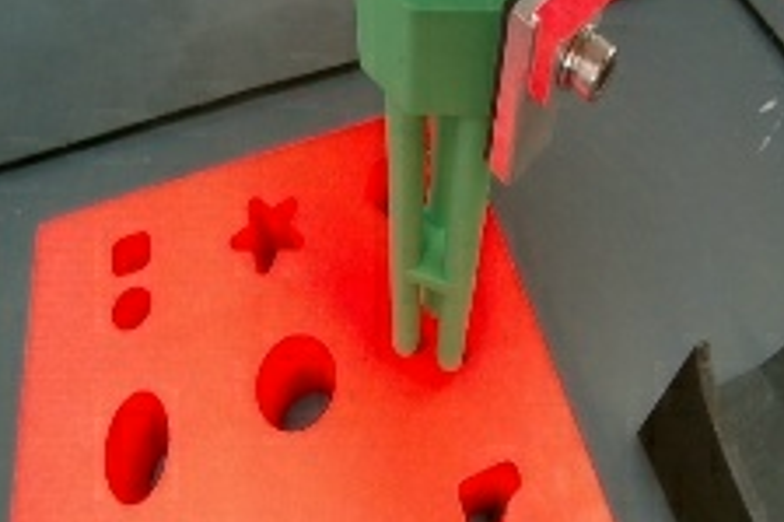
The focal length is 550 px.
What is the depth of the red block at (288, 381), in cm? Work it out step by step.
Physical span ~ 23.9 cm
Edges: (26, 381), (558, 381)
Apparent span = 558 - 26 = 532 px
Depth = focal length * physical span / apparent span = 550 * 23.9 / 532 = 24.7 cm
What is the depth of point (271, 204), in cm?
29.1
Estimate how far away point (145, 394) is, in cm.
24.4
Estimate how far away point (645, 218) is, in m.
0.352
